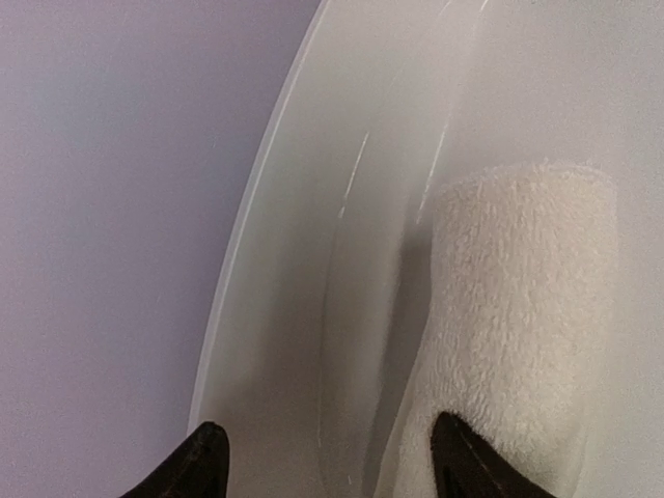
The white towel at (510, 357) right of the gripper?
Yes.

